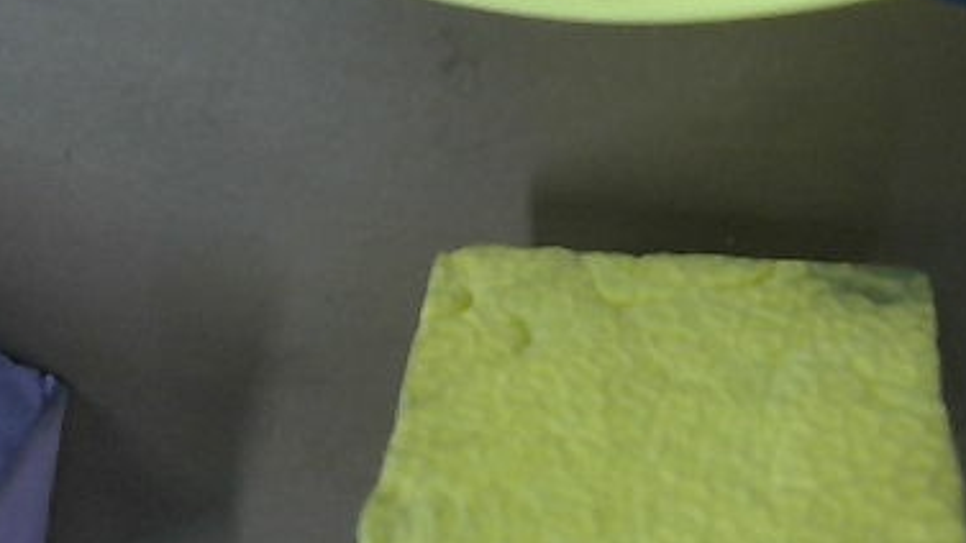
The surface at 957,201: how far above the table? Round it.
0 cm
